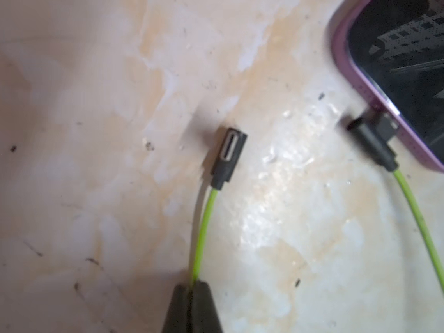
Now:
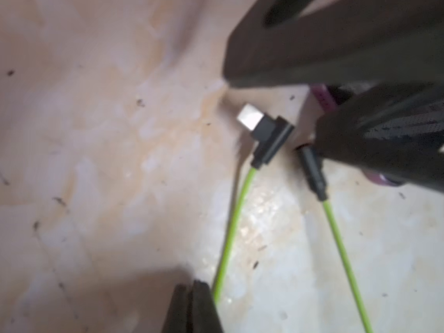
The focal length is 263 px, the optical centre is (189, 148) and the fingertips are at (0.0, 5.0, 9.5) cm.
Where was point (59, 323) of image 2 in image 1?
out of view
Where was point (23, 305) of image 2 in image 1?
out of view
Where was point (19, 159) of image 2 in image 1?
[45, 230]
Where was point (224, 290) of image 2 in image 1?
[267, 312]
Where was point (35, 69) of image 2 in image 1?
[35, 137]
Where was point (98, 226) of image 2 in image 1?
[133, 276]
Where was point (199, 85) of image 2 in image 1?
[209, 110]
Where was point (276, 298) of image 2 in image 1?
[323, 309]
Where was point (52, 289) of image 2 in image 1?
out of view
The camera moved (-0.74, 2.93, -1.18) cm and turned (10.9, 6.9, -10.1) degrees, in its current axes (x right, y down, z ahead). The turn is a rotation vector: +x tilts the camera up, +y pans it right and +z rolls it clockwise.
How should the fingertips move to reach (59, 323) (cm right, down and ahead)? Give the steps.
In image 1: out of view, so can't triangulate
Depth: about 9.1 cm
Right of the camera: about -4.5 cm
Down from the camera: about 5.6 cm
From the fingertips = (right, down, depth) - fingertips = (-4.5, 5.6, 9.1) - (0.0, 5.0, 9.5) = (-4.5, 0.6, -0.4) cm
Is that point where the fingertips would close? maybe
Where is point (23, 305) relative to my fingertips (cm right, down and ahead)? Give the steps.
In image 1: out of view, so can't triangulate
Depth: about 8.9 cm
Right of the camera: about -5.6 cm
Down from the camera: about 4.9 cm
From the fingertips = (right, down, depth) - fingertips = (-5.6, 4.9, 8.9) - (0.0, 5.0, 9.5) = (-5.6, -0.1, -0.6) cm
Is that point where the fingertips would close? no
